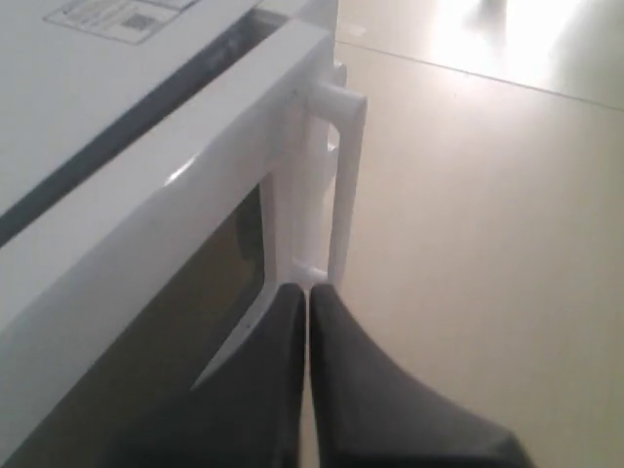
nearer the camera? the spot at pixel (x=43, y=386) or the spot at pixel (x=277, y=368)

It's the spot at pixel (x=277, y=368).

Please tell me the depth of the spot at pixel (x=136, y=314) as seen from the camera.

7.8 inches, roughly.

What's the camera depth reading for the spot at pixel (x=292, y=347)?

3.4 inches, roughly.

